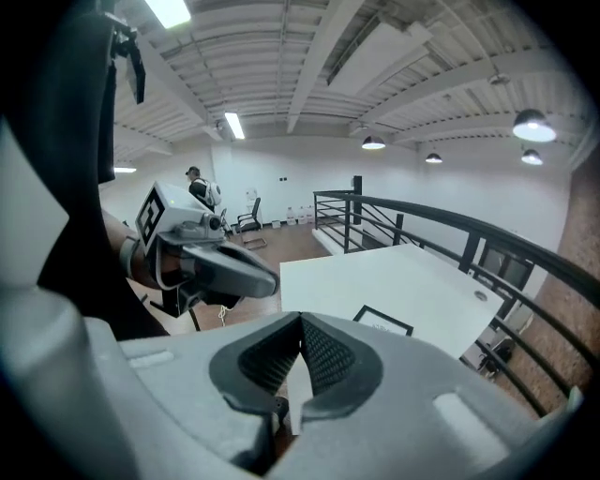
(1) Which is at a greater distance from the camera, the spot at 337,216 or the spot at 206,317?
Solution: the spot at 337,216
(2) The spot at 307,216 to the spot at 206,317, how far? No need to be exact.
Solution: 12 ft
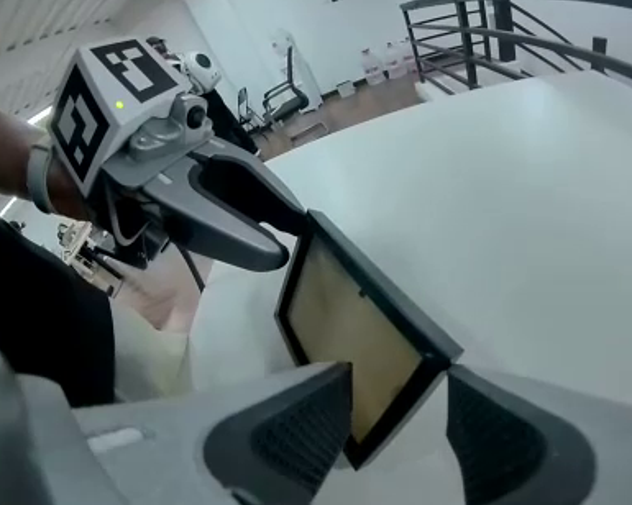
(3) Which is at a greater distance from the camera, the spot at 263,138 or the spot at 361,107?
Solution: the spot at 263,138
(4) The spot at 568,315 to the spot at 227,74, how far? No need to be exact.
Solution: 14 ft
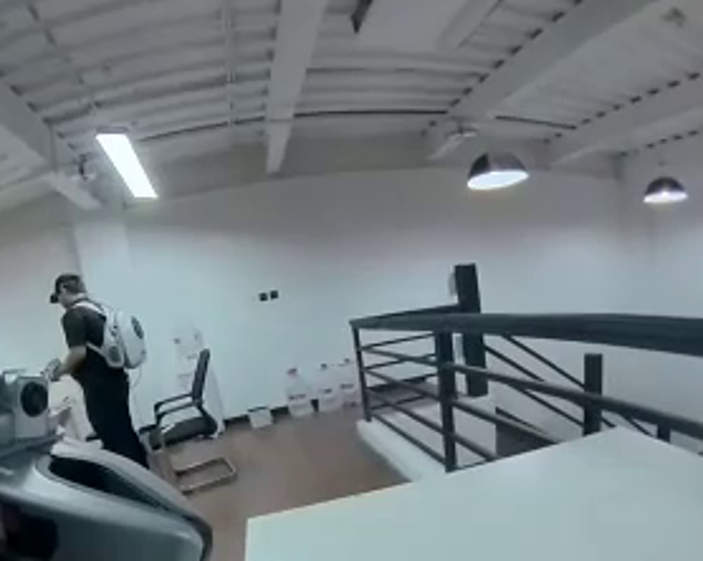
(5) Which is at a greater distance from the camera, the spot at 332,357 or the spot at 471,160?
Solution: the spot at 471,160
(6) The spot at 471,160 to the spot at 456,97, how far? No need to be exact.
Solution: 4 ft
